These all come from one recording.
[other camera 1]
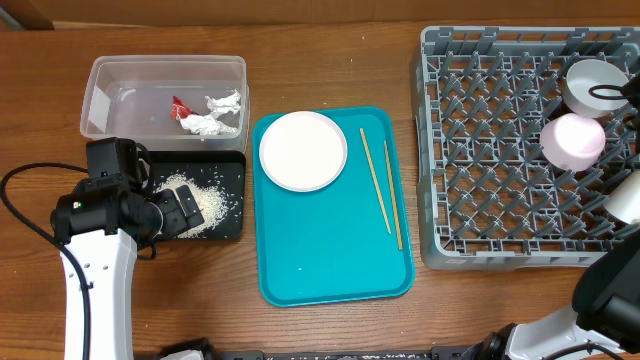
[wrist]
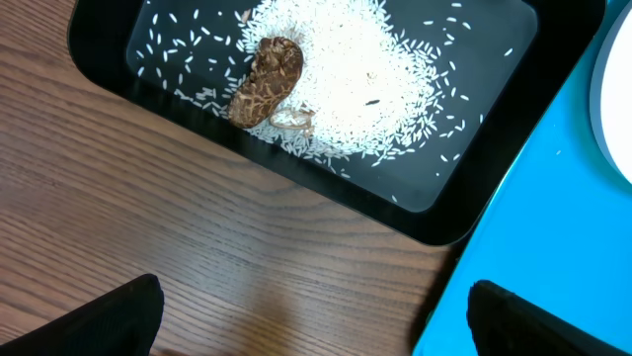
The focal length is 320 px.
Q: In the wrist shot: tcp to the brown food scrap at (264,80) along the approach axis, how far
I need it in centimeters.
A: Close to 13.5 centimeters.
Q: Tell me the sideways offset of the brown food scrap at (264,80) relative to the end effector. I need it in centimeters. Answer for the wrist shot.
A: Approximately 3.3 centimeters to the left.
